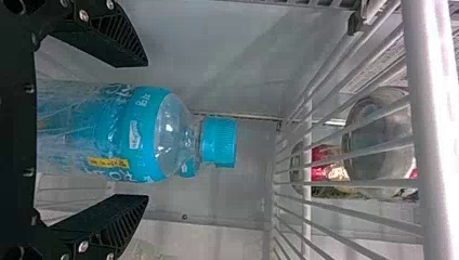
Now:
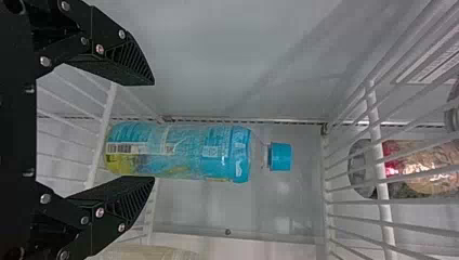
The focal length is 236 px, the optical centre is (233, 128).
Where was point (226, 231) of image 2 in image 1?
[183, 216]
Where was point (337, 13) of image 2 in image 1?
[269, 33]
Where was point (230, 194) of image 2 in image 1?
[188, 182]
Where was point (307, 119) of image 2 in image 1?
[264, 116]
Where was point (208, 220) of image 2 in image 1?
[166, 206]
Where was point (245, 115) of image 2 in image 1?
[204, 108]
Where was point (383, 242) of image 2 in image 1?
[301, 234]
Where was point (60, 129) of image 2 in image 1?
hidden
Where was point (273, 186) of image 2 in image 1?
[229, 176]
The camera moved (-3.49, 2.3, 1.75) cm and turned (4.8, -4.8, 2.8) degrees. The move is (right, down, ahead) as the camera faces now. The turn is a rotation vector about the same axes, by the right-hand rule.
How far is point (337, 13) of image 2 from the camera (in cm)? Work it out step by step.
Match in image 1: (269, 33)
Lens distortion: small
With the camera's turn undone = (269, 33) rotated by (-4.8, 4.8, -2.8) degrees = (284, 52)
Shift in x = 284 − 337 = -53 px
Pixels from centre = 284 − 233 = 51 px
Depth = (focal length × move right − pixels from centre × move ahead) ÷ shift = (236 × (-3.49) − 51 × 1.75) ÷ (-53) = (-823.64 − 89.25) ÷ (-53) = -912.89 ÷ (-53) = 17.2 cm
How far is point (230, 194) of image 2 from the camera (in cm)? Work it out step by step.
Match in image 1: (188, 182)
Lens distortion: small
With the camera's turn undone = (188, 182) rotated by (-4.8, 4.8, -2.8) degrees = (211, 204)
Shift in x = 211 − 230 = -19 px
Pixels from centre = 211 − 233 = -22 px
Depth = (focal length × move right − pixels from centre × move ahead) ÷ shift = (236 × (-3.49) − (-22) × 1.75) ÷ (-19) = (-823.64 − (-38.5)) ÷ (-19) = -785.14 ÷ (-19) = 41.3 cm
